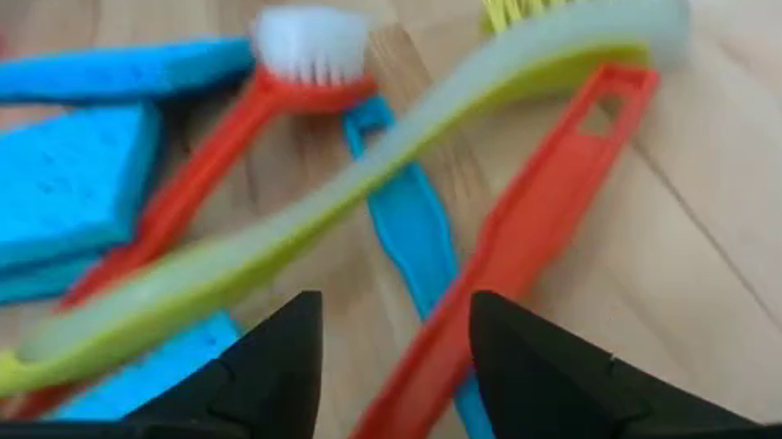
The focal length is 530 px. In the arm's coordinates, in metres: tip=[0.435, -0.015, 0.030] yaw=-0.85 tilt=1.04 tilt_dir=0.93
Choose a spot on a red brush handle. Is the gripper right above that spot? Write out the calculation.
Red brush handle: pixel (509, 254)
Spot straight below the gripper: (417, 346)
Error right in the picture ≈ 0.024 m
Error up in the picture ≈ 0.023 m
Picture right, in the arm's axes = (cos(yaw), sin(yaw)) = (cos(-0.85), sin(-0.85)) = (0.660, -0.751)
Picture up, in the arm's axes = (-sin(yaw), cos(yaw)) = (0.751, 0.660)
Move = error right * picture right + error up * picture up = 0.024 * (0.660, -0.751) + 0.023 * (0.751, 0.660) = (0.033, -0.003) m
Goal = tip + move = (0.435, -0.015) + (0.033, -0.003) = (0.468, -0.018) m
Distance to move = sqrt(0.033^2 + (-0.003)^2) = 0.033 m
Lined up (within 0.02 m)? 0.033 >= 0.02, so no
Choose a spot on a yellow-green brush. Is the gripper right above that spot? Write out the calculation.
Yellow-green brush: pixel (364, 190)
Spot straight below the gripper: (417, 346)
Error right in the picture ≈ -0.012 m
Error up in the picture ≈ 0.050 m
Picture right, in the arm's axes = (cos(yaw), sin(yaw)) = (cos(-0.85), sin(-0.85)) = (0.660, -0.751)
Picture up, in the arm's axes = (-sin(yaw), cos(yaw)) = (0.751, 0.660)
Move = error right * picture right + error up * picture up = -0.012 * (0.660, -0.751) + 0.050 * (0.751, 0.660) = (0.030, 0.042) m
Goal = tip + move = (0.435, -0.015) + (0.030, 0.042) = (0.465, 0.027) m
Distance to move = sqrt(0.030^2 + 0.042^2) = 0.052 m
Lined up (within 0.02 m)? 0.052 >= 0.02, so no
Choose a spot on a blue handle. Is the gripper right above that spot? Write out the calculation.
Blue handle: pixel (417, 256)
Spot straight below the gripper: (417, 346)
Error right in the picture ≈ -0.002 m
Error up in the picture ≈ 0.035 m
Picture right, in the arm's axes = (cos(yaw), sin(yaw)) = (cos(-0.85), sin(-0.85)) = (0.660, -0.751)
Picture up, in the arm's axes = (-sin(yaw), cos(yaw)) = (0.751, 0.660)
Move = error right * picture right + error up * picture up = -0.002 * (0.660, -0.751) + 0.035 * (0.751, 0.660) = (0.025, 0.025) m
Goal = tip + move = (0.435, -0.015) + (0.025, 0.025) = (0.460, 0.010) m
Distance to move = sqrt(0.025^2 + 0.025^2) = 0.035 m
Lined up (within 0.02 m)? 0.035 >= 0.02, so no
